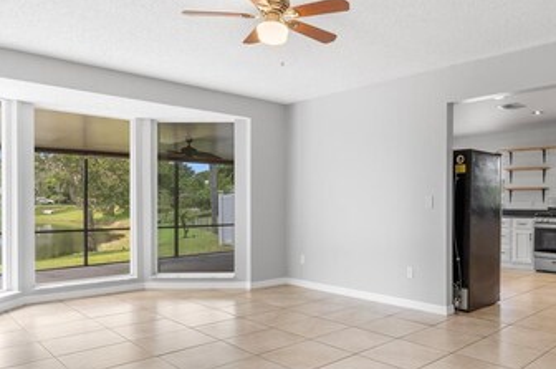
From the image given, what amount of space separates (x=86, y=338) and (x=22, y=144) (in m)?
2.69

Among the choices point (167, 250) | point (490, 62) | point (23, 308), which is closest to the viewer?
point (490, 62)

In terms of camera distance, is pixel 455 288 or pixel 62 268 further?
pixel 62 268

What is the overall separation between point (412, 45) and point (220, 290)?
13.5ft

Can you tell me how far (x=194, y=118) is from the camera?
660 centimetres

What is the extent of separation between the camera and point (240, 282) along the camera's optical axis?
254 inches

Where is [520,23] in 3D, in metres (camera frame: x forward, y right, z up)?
(3.40, 1.97, 1.30)

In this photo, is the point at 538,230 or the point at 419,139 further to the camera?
the point at 538,230

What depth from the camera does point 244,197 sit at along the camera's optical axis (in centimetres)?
654

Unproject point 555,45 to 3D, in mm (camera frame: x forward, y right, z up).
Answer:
(3689, 2482, 1244)

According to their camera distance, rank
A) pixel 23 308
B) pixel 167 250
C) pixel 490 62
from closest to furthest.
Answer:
pixel 490 62
pixel 23 308
pixel 167 250

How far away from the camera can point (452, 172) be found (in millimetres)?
4682

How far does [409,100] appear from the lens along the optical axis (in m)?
5.00

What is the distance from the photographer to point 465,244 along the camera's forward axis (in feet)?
15.3

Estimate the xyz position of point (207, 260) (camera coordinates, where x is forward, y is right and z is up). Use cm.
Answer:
(696, -98, -116)

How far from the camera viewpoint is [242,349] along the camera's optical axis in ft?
12.3

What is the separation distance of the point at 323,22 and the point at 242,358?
274cm

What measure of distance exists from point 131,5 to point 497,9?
270cm

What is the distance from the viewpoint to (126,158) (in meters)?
6.83

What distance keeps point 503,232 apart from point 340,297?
3.90m

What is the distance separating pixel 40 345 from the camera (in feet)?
13.7

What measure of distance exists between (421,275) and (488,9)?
2863 mm
